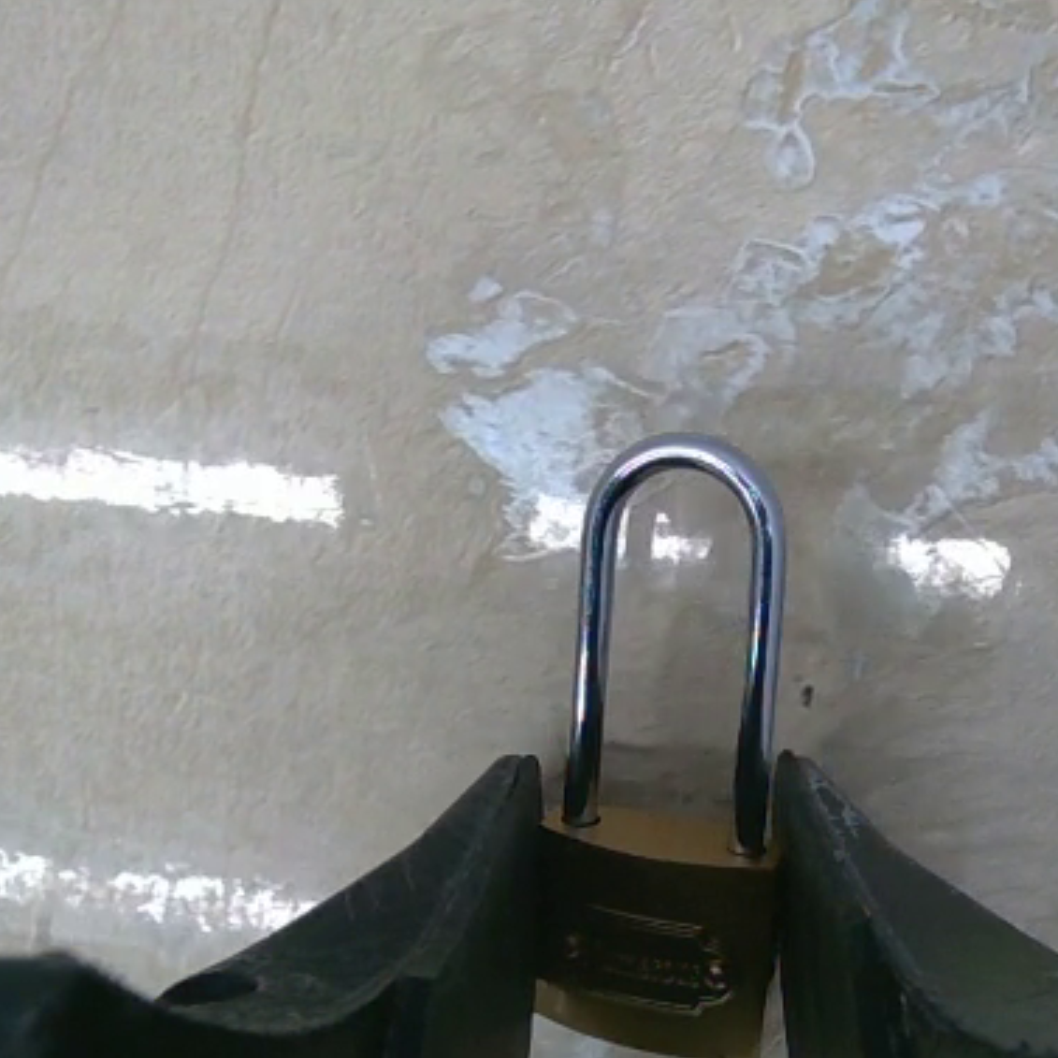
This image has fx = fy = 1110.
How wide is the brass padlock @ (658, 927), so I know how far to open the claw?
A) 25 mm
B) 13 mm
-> A)
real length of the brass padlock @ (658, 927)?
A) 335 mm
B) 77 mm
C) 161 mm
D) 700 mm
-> B)
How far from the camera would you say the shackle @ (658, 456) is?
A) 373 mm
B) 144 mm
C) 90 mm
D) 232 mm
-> B)
